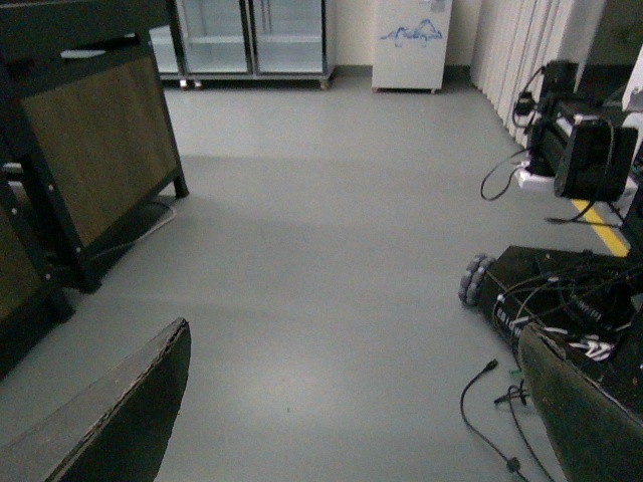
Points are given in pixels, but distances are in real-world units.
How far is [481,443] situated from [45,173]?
48.66 inches

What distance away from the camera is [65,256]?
1.167m

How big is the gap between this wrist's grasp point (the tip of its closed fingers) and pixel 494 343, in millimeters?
991

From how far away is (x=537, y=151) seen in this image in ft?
2.783

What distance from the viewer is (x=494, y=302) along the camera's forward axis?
967 millimetres

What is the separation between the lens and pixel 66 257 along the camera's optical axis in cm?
116.9

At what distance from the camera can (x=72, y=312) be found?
1.101m

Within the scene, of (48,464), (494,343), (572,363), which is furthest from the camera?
(494,343)

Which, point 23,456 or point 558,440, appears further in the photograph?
point 558,440

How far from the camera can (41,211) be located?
1098 millimetres

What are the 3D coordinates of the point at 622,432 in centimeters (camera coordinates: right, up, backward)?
(5.2, -3.2, -6.9)

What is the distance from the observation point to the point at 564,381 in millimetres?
82

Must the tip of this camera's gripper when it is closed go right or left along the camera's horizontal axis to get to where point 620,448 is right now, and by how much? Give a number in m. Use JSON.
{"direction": "right", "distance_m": 0.045}

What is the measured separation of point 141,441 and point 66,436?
0.058 ft

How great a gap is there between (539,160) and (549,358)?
2.907 ft

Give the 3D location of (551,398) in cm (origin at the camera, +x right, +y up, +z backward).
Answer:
(5.0, -3.3, -8.7)

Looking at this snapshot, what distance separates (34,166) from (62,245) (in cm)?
23.7

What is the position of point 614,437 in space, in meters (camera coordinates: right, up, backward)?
(0.052, -0.034, -0.071)

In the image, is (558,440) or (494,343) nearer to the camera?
(558,440)

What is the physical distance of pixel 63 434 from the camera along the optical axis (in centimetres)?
6.3

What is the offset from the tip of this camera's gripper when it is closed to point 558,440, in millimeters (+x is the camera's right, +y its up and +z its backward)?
(43, -19, 15)

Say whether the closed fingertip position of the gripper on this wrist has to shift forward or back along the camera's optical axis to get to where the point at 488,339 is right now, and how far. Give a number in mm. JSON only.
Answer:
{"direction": "forward", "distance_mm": 883}

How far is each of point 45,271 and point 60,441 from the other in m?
1.241

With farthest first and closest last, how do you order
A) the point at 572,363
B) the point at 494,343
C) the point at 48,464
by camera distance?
the point at 494,343 > the point at 572,363 > the point at 48,464

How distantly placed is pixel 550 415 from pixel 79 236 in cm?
133.8

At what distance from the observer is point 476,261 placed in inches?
41.40
